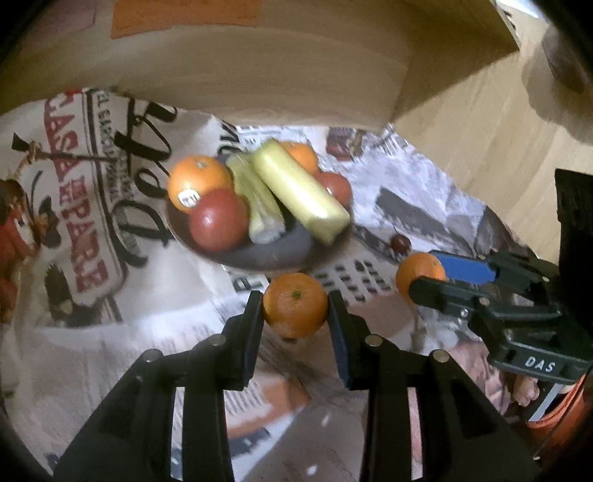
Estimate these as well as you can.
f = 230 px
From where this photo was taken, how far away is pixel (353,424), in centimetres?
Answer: Depth: 11.0 centimetres.
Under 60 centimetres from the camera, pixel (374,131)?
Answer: Yes.
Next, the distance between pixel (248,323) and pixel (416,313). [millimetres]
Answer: The distance is about 162 millimetres.
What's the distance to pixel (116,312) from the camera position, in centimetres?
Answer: It's 13.1 centimetres away.
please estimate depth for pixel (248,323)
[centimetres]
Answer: It's roughly 9.0 centimetres from the lens.
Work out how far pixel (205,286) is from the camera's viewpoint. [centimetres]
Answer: 16.9 centimetres from the camera.
